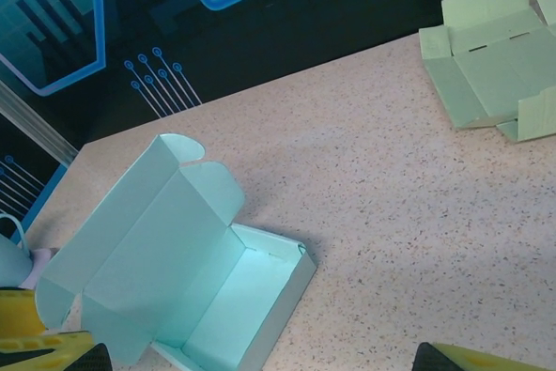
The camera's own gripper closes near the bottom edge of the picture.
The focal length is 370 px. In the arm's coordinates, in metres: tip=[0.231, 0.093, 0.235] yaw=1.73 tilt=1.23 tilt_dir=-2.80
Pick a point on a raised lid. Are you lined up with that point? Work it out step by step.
Raised lid: pixel (138, 251)
Spot straight below the gripper: below the image
Error right in the image ≈ -0.167 m
Error up in the image ≈ 0.162 m
Image right, in the arm's axes = (cos(yaw), sin(yaw)) = (cos(1.73), sin(1.73)) = (-0.159, 0.987)
Image up, in the arm's axes = (-sin(yaw), cos(yaw)) = (-0.987, -0.159)
Move = error right × image right + error up × image up = -0.167 × (-0.159, 0.987) + 0.162 × (-0.987, -0.159) = (-0.133, -0.191) m
Goal = tip + move = (0.231, 0.093) + (-0.133, -0.191) = (0.098, -0.098) m
Distance to move = √((-0.133)² + (-0.191)²) = 0.233 m
Lined up (within 0.02 m)? 0.233 ≥ 0.02, so no
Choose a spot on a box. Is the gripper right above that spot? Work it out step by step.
Box: pixel (241, 311)
Spot straight below the gripper: below the image
Error right in the image ≈ -0.134 m
Error up in the image ≈ 0.156 m
Image right, in the arm's axes = (cos(yaw), sin(yaw)) = (cos(1.73), sin(1.73)) = (-0.159, 0.987)
Image up, in the arm's axes = (-sin(yaw), cos(yaw)) = (-0.987, -0.159)
Move = error right × image right + error up × image up = -0.134 × (-0.159, 0.987) + 0.156 × (-0.987, -0.159) = (-0.133, -0.157) m
Goal = tip + move = (0.231, 0.093) + (-0.133, -0.157) = (0.098, -0.064) m
Distance to move = √((-0.133)² + (-0.157)²) = 0.206 m
Lined up (within 0.02 m)? 0.206 ≥ 0.02, so no
